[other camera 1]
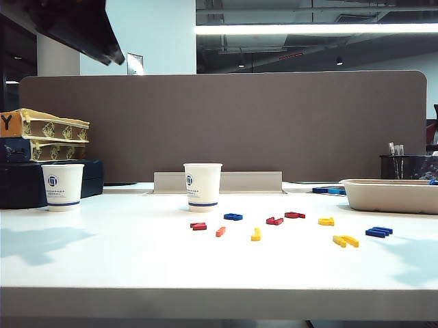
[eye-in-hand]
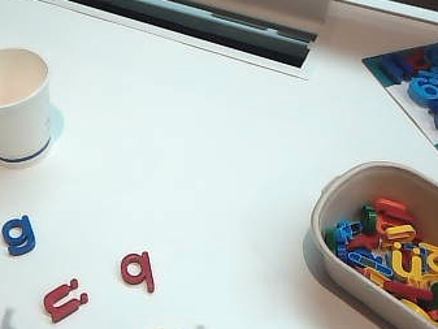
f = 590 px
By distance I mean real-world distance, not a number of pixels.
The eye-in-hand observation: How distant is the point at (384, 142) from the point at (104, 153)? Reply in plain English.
My estimate is 0.254 m.
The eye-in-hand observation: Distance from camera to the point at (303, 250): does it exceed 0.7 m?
No.
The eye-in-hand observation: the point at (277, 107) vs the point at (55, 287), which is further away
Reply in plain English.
It's the point at (277, 107).
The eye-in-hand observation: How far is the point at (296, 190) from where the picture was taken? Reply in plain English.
Roughly 0.512 m from the viewpoint.
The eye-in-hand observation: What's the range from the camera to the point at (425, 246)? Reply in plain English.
Around 0.474 m.
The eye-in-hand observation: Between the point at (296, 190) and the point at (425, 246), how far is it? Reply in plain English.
Somewhere around 0.105 m.
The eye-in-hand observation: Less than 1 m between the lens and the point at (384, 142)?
Yes.
